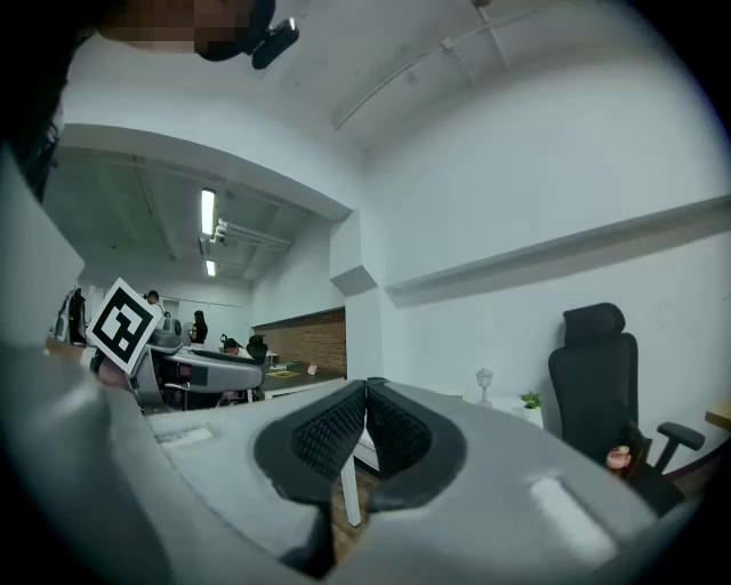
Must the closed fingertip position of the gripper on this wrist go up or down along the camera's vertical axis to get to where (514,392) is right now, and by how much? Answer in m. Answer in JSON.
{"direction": "down", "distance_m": 0.494}

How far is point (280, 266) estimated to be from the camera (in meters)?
3.533

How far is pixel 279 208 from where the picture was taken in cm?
264.8

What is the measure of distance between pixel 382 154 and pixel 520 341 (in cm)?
200.8

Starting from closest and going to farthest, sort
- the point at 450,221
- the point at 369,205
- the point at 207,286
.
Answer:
the point at 450,221 → the point at 369,205 → the point at 207,286

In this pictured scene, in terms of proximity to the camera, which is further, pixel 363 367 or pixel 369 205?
pixel 369 205

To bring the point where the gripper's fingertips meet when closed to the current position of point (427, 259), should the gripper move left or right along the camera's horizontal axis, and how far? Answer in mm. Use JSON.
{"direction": "right", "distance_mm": 395}

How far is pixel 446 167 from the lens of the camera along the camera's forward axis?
1.001m

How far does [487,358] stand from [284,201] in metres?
3.206

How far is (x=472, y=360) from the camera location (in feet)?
2.905

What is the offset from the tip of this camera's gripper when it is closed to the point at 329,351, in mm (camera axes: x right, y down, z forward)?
(-422, 668, 1859)

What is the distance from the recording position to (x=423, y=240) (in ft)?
3.534

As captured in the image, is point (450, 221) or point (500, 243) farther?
point (450, 221)

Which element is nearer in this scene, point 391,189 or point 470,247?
point 470,247

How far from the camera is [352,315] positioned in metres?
1.436

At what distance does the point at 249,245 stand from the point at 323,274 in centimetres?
295.8

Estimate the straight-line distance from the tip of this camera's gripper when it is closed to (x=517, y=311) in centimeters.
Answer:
105.3

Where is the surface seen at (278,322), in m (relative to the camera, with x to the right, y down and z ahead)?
(-1.810, 0.663, 3.320)

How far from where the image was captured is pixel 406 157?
1295 millimetres

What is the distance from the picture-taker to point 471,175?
0.866 meters

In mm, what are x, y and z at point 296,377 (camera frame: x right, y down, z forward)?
(-684, 861, 1537)

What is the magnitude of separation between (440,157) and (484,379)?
4.791 feet

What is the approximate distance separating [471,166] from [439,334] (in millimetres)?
1128

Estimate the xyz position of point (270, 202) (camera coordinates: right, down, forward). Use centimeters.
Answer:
(-164.3, -151.6, 256.4)

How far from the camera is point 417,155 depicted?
3.939 ft

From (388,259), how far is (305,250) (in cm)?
180.4

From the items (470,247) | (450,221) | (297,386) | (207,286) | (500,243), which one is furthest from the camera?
(207,286)
